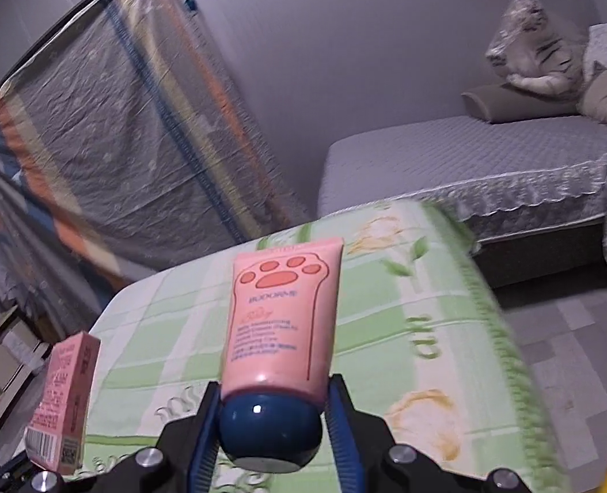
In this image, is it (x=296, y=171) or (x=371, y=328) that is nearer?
(x=371, y=328)

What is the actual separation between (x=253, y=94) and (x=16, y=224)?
1.511 meters

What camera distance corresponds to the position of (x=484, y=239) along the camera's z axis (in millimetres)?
930

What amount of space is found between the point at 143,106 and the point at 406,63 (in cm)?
125.9

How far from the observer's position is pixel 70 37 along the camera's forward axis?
3.600 feet

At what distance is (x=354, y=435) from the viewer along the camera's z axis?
8.0 cm

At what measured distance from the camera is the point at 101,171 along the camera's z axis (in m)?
1.402

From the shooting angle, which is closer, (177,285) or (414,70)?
(177,285)

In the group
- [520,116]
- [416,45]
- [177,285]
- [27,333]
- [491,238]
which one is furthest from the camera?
[27,333]

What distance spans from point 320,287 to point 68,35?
1.703m

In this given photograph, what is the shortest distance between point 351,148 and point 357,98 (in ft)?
1.113

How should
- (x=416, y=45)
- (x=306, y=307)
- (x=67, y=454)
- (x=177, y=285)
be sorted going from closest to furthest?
(x=306, y=307) → (x=67, y=454) → (x=177, y=285) → (x=416, y=45)

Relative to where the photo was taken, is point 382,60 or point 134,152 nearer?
point 134,152

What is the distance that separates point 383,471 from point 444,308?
321 mm

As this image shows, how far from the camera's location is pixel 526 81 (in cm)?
129.8

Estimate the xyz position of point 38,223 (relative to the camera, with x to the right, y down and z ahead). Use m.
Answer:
(-1.418, -0.188, 1.526)

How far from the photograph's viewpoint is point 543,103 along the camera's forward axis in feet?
4.243

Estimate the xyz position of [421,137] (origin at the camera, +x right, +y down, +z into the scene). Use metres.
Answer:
(0.511, -0.485, 1.433)

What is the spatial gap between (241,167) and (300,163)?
56.6cm

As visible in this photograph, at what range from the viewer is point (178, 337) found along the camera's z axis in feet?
1.641

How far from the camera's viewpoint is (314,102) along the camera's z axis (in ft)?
5.686

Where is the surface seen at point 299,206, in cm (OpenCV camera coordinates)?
(-1.8, -18.2, 160.0)

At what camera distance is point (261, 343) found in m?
0.106
